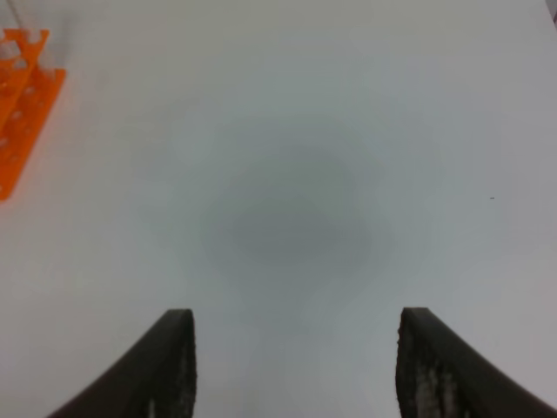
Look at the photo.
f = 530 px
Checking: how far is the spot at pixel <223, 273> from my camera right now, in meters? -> 0.397m
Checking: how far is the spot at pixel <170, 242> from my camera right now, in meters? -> 0.415m
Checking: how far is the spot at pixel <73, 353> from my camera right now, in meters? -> 0.363m
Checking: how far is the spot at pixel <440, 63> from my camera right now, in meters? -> 0.537m
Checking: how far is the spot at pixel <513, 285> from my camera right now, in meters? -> 0.387m
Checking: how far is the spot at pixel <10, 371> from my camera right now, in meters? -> 0.356m
